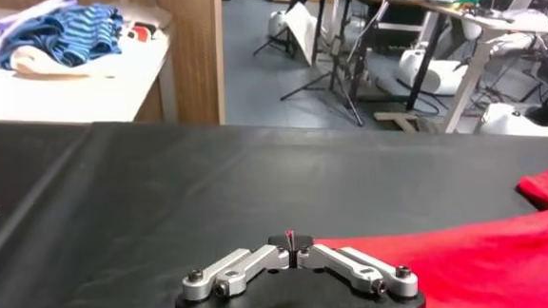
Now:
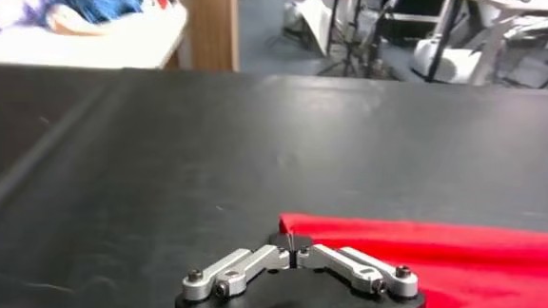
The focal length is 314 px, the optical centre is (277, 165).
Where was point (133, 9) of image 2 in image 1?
[109, 48]
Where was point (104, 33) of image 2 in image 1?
[76, 75]
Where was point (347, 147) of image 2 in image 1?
[349, 233]
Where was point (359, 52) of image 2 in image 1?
[345, 65]
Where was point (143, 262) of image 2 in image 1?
out of view
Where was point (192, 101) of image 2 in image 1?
[173, 171]
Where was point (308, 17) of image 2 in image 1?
[294, 27]
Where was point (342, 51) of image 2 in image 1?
[327, 61]
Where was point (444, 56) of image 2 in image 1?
[430, 68]
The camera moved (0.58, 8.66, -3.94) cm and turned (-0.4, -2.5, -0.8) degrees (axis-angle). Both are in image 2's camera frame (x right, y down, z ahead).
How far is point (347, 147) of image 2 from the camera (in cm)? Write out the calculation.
In image 1: (349, 233)
Lens distortion: small
Without the rotation = (349, 233) rotated by (0.4, 2.5, 0.8) degrees = (362, 233)
Parallax in y = 233 − 147 = 86 px
Pixels from centre = 233 − 165 = 68 px
Depth = (focal length × move down − pixels from centre × move ahead) ÷ parallax = (314 × 8.66 − 68 × (-3.94)) ÷ 86 = (2719.24 − (-267.92)) ÷ 86 = 2987.16 ÷ 86 = 34.7 cm
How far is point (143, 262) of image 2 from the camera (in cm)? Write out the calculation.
In image 1: out of view, so can't triangulate
Depth by eye ≈ 21.4 cm
